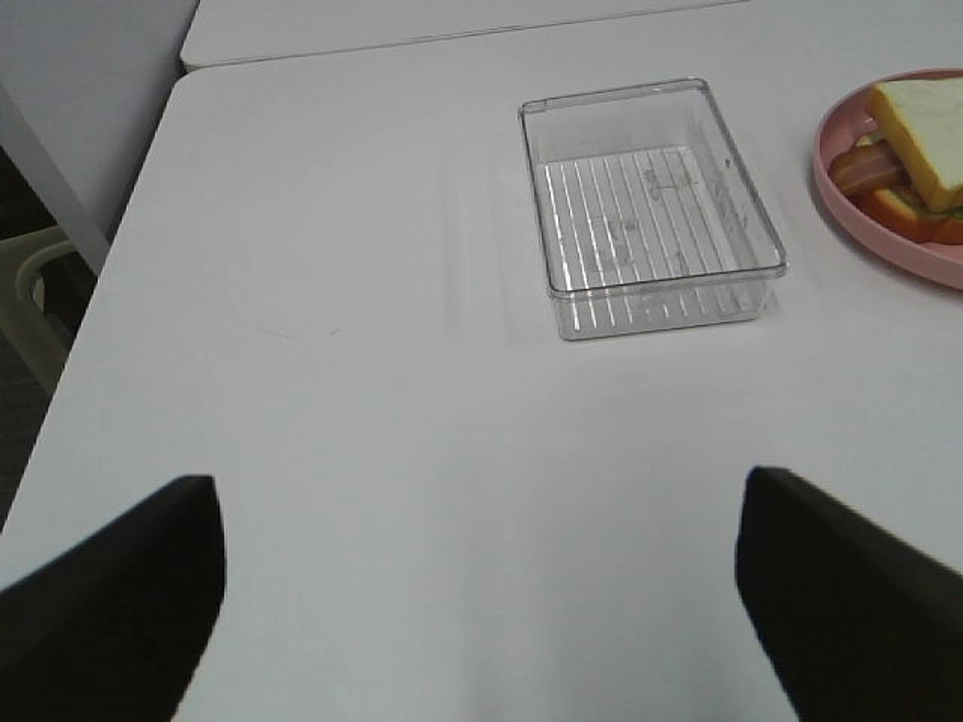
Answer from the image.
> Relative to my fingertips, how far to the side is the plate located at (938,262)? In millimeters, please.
266 mm right
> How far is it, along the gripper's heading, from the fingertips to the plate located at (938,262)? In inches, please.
12.1 in
